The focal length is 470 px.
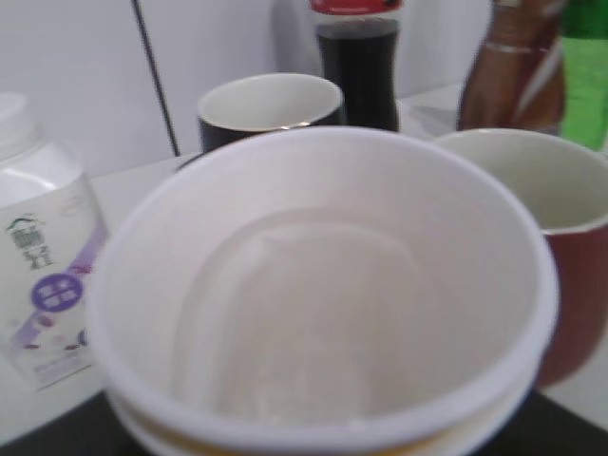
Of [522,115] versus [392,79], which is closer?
[522,115]

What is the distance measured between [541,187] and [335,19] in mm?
168

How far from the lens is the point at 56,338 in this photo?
20.5 centimetres

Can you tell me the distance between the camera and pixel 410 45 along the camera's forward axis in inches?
17.47

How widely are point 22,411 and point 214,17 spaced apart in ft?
0.939

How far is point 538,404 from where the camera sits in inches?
2.99

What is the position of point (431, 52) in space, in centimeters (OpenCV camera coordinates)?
(12.4, -15.6, 45.9)

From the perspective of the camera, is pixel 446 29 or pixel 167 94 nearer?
pixel 167 94

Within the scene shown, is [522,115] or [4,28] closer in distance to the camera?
[522,115]

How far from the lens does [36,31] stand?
1.038ft

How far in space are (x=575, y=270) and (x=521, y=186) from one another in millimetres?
64

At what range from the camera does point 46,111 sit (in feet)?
1.127

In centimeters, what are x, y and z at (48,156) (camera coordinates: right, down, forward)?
(-10.1, -2.2, 18.6)

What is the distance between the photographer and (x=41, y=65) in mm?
328

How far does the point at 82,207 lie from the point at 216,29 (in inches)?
8.82

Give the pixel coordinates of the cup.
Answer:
(323, 314)

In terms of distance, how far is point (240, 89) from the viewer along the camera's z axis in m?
0.282

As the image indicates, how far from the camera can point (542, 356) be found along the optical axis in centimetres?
17.6
